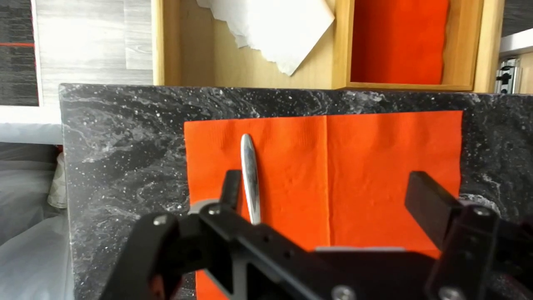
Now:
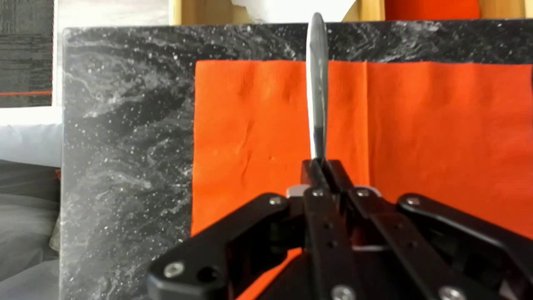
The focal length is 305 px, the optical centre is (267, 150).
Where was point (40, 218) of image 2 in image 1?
[37, 179]
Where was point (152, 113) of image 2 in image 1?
[140, 160]
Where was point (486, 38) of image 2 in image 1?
[420, 109]
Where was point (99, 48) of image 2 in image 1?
[91, 104]
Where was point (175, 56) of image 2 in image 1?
[157, 114]
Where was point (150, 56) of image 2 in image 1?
[136, 112]
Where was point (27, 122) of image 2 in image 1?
[23, 120]
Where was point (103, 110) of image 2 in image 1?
[98, 157]
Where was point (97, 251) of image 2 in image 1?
[100, 264]
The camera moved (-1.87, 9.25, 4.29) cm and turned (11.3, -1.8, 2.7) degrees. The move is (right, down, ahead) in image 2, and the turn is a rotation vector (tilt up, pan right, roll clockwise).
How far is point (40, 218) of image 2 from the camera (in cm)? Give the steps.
Same point in image 1: (37, 179)
Lens distortion: small
Corrected for the turn = (37, 179) rotated by (-11.3, 1.8, -2.7) degrees = (45, 251)
Shift in y = 251 - 218 = 33 px
Pixels from centre = 251 - 150 = 101 px
Depth = (focal length × move down - pixels from centre × move ahead) / shift = (305 × 9.25 - 101 × 4.29) / 33 = (2821.25 - 433.29) / 33 = 2387.96 / 33 = 72.4 cm
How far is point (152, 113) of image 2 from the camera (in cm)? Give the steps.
Same point in image 1: (140, 160)
Lens distortion: small
Corrected for the turn = (140, 160) rotated by (-11.3, 1.8, -2.7) degrees = (150, 227)
Shift in y = 227 - 113 = 114 px
Pixels from centre = 227 - 150 = 77 px
Depth = (focal length × move down - pixels from centre × move ahead) / shift = (305 × 9.25 - 77 × 4.29) / 114 = (2821.25 - 330.33) / 114 = 2490.92 / 114 = 21.9 cm
